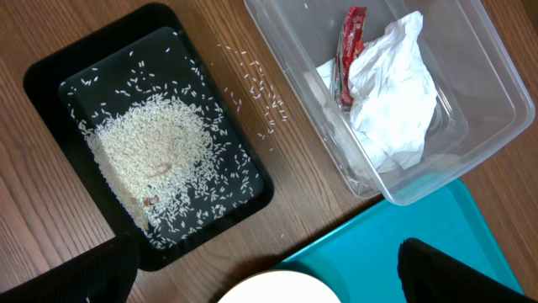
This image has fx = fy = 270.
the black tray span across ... 19.5cm
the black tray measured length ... 28.7cm
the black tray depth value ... 33.1cm
